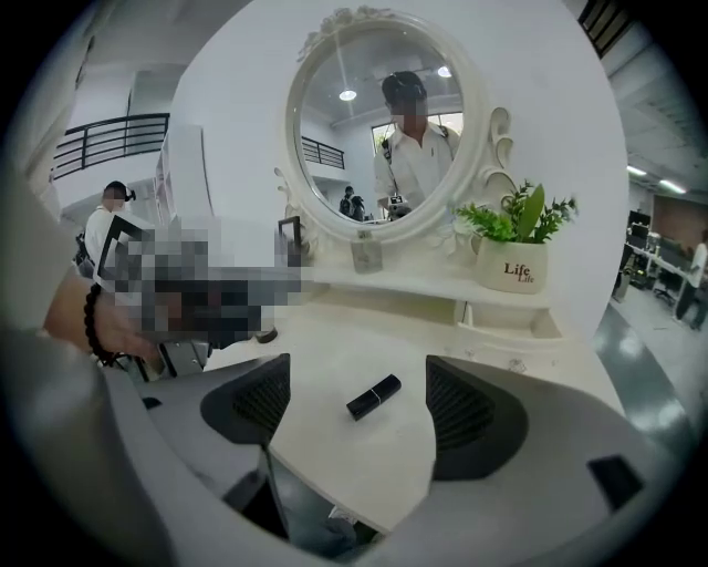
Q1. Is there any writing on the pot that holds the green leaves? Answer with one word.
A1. Yes

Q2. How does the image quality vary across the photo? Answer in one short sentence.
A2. The photo has dark corners and fisheye distortion, and a patch on the left is pixelated.

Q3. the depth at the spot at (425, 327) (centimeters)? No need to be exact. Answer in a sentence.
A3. The estimated depth of the spot at (425, 327) from the camera is 31 centimetres.

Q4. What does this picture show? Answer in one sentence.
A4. A wide-angle view from a gripper shows a white dressing table with an ornate mirror, a potted plant and a small black cylinder, with people and an open indoor space around it.

